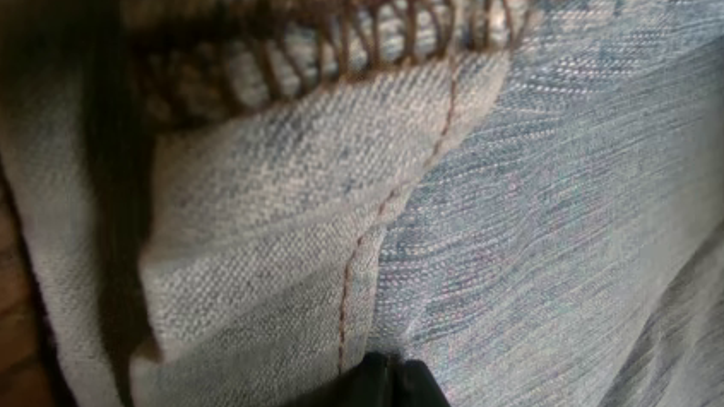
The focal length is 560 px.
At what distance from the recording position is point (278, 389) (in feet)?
0.287

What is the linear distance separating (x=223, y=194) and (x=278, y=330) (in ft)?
0.085

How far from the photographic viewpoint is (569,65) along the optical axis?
0.097 metres

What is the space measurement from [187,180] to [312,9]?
0.97 inches

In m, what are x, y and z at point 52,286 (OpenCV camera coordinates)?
(-0.035, 0.009, 0.066)

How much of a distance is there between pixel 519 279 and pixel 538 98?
3.8cm

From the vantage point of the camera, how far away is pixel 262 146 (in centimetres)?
6.8

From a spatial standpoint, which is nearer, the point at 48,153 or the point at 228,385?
the point at 48,153

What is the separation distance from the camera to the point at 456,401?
4.40 inches

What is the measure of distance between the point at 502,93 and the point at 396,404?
0.169 ft

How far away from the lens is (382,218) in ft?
0.286

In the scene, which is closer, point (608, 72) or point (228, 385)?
point (228, 385)

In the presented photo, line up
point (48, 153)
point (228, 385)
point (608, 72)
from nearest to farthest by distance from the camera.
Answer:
point (48, 153) < point (228, 385) < point (608, 72)

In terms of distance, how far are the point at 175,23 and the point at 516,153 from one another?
0.063 metres

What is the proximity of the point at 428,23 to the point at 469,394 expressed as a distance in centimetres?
7.7

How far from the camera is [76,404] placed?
0.073 meters

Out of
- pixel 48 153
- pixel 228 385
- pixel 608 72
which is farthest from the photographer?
pixel 608 72

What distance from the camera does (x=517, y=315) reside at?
11.6 centimetres

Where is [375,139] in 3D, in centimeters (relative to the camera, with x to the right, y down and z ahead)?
(0.2, -0.9, 7.6)

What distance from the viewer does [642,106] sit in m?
0.125

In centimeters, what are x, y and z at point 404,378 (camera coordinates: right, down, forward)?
(0.6, 2.6, 8.2)

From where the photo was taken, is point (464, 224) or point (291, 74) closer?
point (291, 74)

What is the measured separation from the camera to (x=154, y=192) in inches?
2.58
